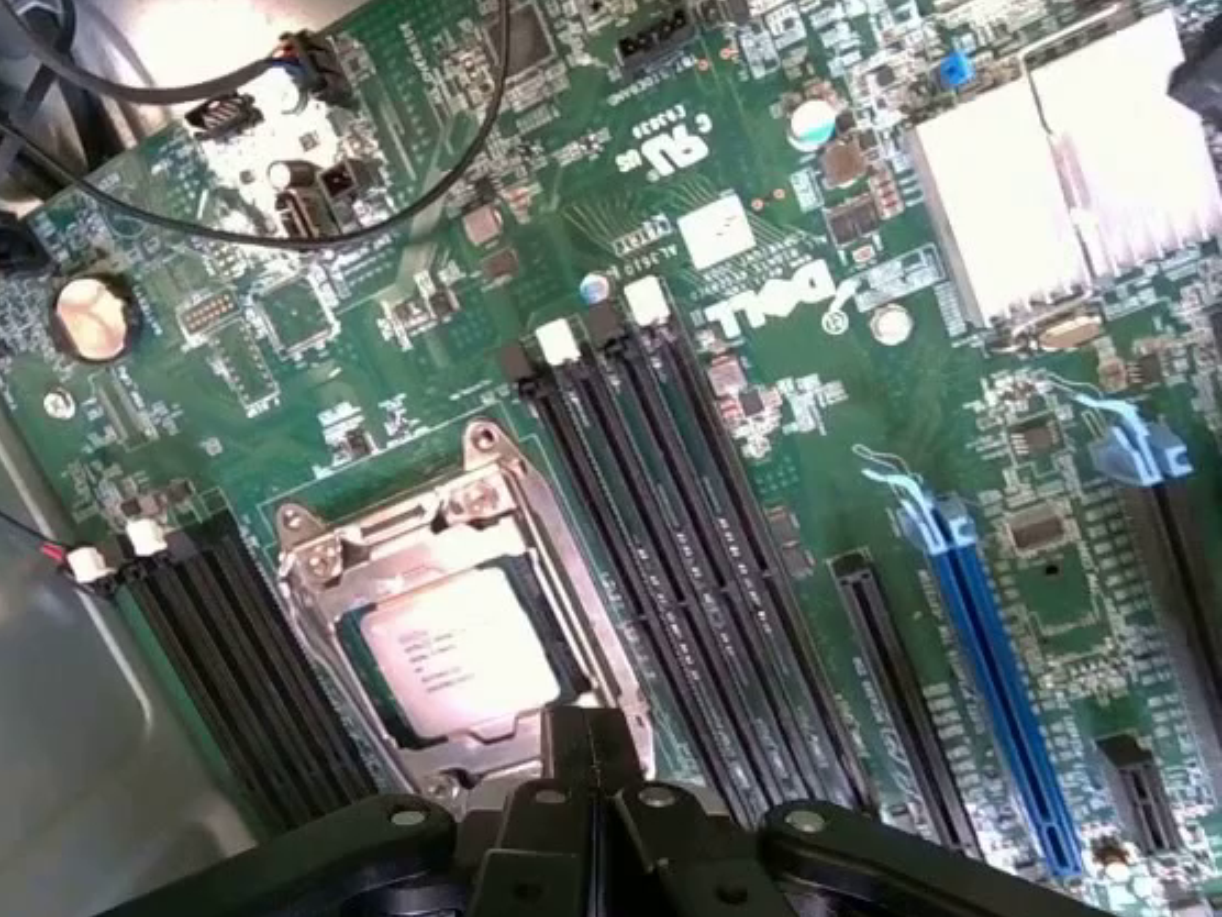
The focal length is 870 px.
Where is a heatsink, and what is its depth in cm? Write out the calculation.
Location: (1069, 179)
Edges: (1030, 72), (1119, 273)
Apparent size = √((1119 - 1030)² + (273 - 72)²) = 220 px
True size ≈ 4.2 cm
Depth = focal length × true size / apparent size = 870 × 4.2 / 220 = 16.6 cm
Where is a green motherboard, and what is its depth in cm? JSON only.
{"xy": [321, 383], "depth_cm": 21.4}
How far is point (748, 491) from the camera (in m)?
0.198
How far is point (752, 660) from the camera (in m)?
0.209
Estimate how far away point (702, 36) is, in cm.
17.6
